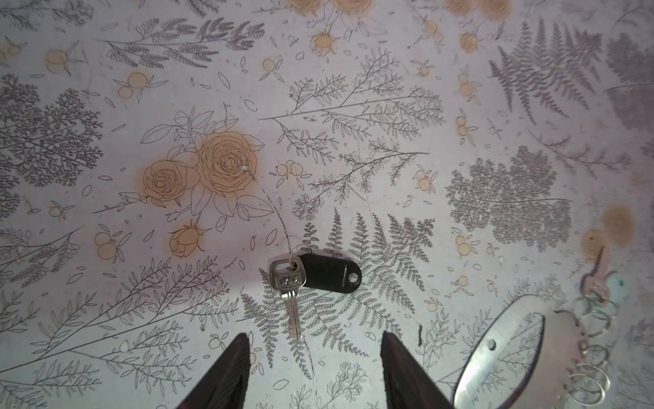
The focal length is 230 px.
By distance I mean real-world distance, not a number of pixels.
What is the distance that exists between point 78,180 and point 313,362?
0.188 meters

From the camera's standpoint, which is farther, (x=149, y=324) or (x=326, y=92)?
(x=326, y=92)

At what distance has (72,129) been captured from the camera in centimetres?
14.6

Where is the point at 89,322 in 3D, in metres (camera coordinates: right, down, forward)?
(-0.137, 0.060, 0.137)

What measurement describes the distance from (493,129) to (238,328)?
0.859ft

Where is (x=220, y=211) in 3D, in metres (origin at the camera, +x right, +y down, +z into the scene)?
(-0.066, -0.002, 0.157)

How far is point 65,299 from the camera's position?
0.447 feet

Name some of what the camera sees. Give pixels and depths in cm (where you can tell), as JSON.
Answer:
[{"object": "black oval plastic tag", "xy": [330, 278], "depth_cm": 16.0}, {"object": "keyring", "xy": [559, 336]}, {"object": "floral-printed tabletop", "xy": [353, 71], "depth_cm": 18.6}, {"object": "small silver metal key", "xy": [287, 283], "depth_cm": 15.8}, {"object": "black-tagged key", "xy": [294, 307], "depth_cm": 15.7}]

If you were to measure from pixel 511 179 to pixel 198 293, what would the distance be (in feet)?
0.888

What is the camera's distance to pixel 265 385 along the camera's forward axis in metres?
0.152

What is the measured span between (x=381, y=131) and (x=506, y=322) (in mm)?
181

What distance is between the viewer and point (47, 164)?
14.1 cm

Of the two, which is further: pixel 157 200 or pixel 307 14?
pixel 307 14

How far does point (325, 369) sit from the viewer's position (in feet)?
0.525

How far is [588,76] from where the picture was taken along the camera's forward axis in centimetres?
23.6

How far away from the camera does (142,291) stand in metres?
0.144

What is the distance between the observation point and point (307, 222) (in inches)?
6.59

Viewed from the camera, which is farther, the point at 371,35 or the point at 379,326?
the point at 371,35
